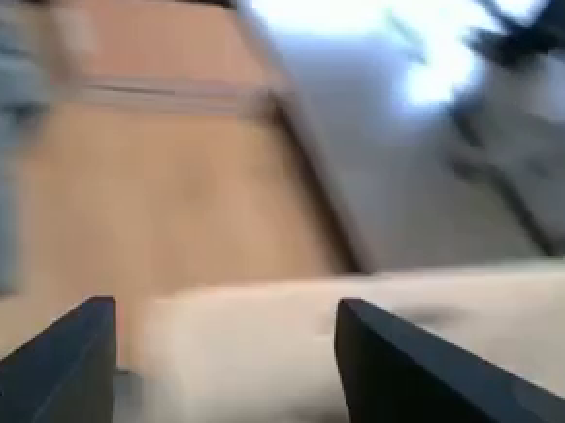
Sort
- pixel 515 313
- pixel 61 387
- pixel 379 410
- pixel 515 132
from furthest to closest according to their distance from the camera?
pixel 515 132 > pixel 515 313 > pixel 379 410 > pixel 61 387

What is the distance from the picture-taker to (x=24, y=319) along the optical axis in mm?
432

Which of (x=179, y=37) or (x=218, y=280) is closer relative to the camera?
(x=218, y=280)

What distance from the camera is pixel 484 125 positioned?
2.570m

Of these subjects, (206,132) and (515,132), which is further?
(515,132)

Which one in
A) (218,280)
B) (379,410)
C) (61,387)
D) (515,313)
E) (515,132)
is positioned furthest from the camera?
(515,132)

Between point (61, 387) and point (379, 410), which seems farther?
point (379, 410)

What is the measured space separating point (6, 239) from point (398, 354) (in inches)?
16.52

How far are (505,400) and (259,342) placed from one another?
223 millimetres

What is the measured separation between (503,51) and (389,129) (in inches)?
37.22

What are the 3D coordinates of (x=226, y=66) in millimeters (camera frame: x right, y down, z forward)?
(-62, -153, 670)

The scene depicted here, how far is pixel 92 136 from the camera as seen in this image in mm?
570

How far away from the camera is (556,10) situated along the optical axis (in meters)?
2.128

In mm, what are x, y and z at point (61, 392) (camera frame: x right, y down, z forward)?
(-24, 20, 66)

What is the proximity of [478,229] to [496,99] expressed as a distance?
2.489ft

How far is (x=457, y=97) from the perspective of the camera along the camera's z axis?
265.6 cm

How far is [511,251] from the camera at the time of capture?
2188mm

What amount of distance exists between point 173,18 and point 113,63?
0.128 metres

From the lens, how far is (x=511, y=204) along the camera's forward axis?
2.341 metres

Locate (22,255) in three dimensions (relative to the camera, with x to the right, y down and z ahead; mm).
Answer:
(-201, 34, 462)

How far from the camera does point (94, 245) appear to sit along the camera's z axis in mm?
498

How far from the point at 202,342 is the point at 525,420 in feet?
0.694

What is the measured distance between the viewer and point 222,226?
57.0 centimetres
